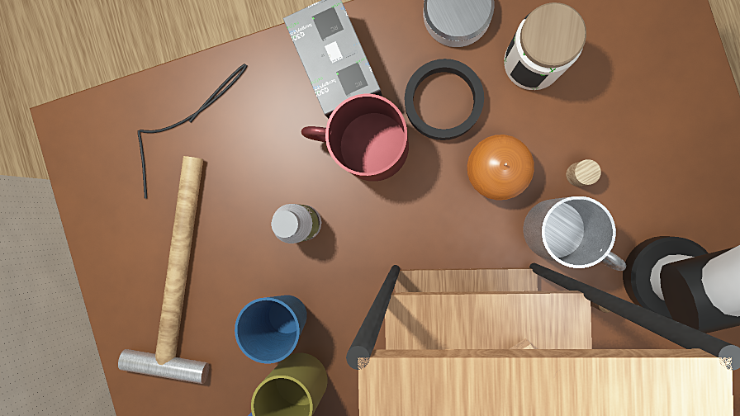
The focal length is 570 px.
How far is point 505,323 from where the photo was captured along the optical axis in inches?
19.12

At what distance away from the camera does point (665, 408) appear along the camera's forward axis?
26.6 cm

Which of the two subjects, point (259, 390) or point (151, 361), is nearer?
point (259, 390)

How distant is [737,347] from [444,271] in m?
0.450

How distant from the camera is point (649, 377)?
0.266 meters

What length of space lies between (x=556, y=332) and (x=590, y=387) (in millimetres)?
221

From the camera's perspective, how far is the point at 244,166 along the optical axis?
0.747 m

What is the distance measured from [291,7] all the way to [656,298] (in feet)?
3.747

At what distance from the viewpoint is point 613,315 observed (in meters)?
0.705

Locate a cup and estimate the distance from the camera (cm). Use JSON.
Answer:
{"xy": [270, 328], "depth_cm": 72.8}

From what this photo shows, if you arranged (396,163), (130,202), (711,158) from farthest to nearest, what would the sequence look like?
(130,202)
(711,158)
(396,163)

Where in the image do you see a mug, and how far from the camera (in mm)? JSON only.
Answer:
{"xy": [365, 137], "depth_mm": 730}

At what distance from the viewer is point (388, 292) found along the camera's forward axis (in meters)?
0.482

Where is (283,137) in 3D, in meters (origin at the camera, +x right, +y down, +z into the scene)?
(-0.112, -0.091, 0.743)

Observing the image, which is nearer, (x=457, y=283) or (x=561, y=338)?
(x=561, y=338)

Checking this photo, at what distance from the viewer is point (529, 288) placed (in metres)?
0.697

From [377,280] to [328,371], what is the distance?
0.132 m

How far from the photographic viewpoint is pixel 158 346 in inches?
28.72

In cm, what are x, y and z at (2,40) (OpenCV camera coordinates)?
(-97.9, -44.8, 153.0)
